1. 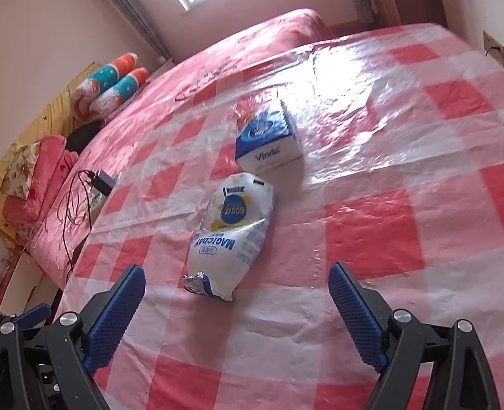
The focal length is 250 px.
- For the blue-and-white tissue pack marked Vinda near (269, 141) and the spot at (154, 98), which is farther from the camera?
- Between the blue-and-white tissue pack marked Vinda near (269, 141) and the spot at (154, 98), the greater distance from the camera belongs to the spot at (154, 98).
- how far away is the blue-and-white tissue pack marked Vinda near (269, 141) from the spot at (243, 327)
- The spot at (243, 327) and the blue-and-white tissue pack marked Vinda near (269, 141) sit about 136 mm from each other.
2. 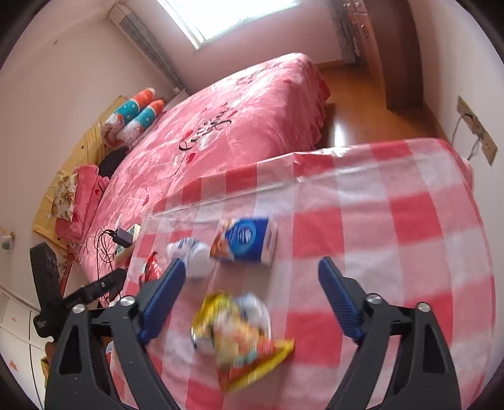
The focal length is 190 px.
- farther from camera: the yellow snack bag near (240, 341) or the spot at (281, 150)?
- Looking at the yellow snack bag near (240, 341) and the spot at (281, 150), the one further back is the spot at (281, 150).
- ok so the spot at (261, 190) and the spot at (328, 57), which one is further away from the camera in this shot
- When the spot at (261, 190) and the spot at (328, 57) are compared by camera distance, the farther is the spot at (328, 57).
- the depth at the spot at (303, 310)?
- Along the camera's viewing axis, the spot at (303, 310) is 164 mm out.
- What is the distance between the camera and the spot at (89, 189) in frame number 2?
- The spot at (89, 189) in frame number 2 sits 1197 mm from the camera.
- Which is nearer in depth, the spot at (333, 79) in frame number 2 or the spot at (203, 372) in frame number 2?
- Comparing how far the spot at (333, 79) in frame number 2 and the spot at (203, 372) in frame number 2 are from the camera, the nearer is the spot at (203, 372) in frame number 2.
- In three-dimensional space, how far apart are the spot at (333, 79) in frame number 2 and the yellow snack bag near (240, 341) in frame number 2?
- The yellow snack bag near (240, 341) in frame number 2 lies at a distance from the spot at (333, 79) in frame number 2 of about 2038 mm.
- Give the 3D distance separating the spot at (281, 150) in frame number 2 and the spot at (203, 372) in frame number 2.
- The vector from the spot at (281, 150) in frame number 2 to the spot at (203, 372) in frame number 2 has a length of 552 mm.
